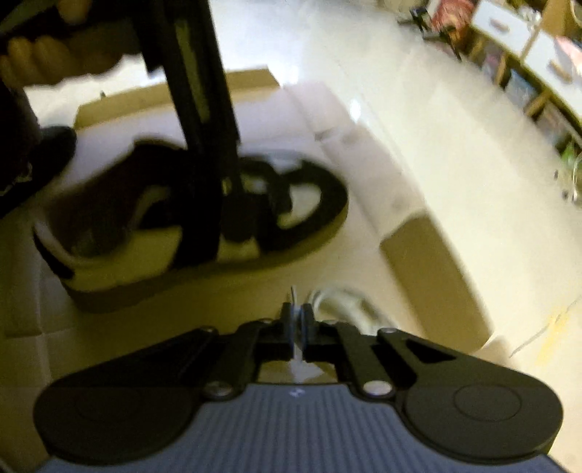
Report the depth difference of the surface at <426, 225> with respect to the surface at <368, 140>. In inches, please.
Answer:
-3.9
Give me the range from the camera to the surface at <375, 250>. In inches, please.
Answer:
11.7
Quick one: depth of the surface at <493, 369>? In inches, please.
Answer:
2.2
